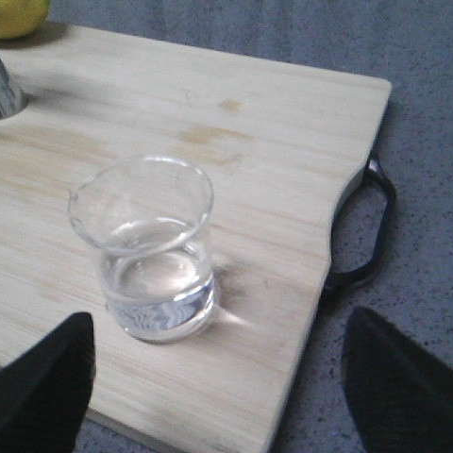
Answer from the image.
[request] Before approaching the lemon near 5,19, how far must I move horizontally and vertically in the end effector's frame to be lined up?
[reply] 164mm to the left; 87mm up
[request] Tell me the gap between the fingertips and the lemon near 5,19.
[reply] 345mm
